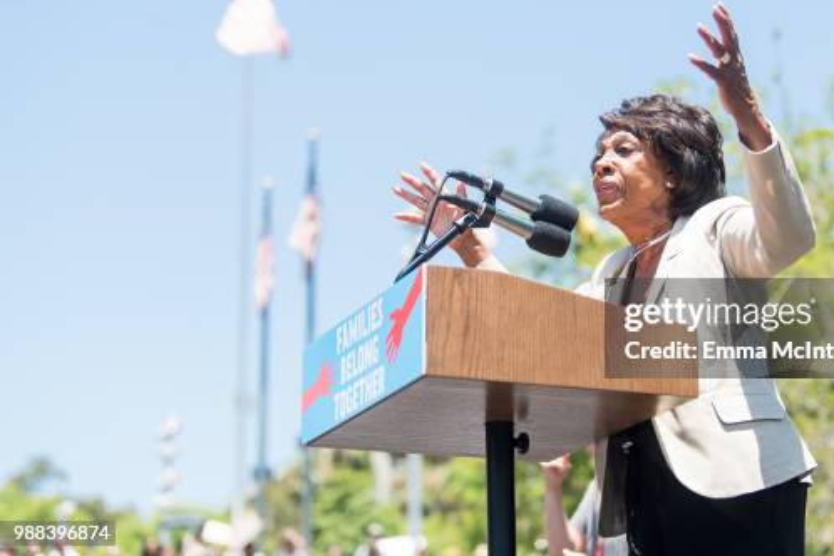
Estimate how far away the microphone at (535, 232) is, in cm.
344.5
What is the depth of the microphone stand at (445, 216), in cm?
346.3
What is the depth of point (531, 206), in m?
3.467
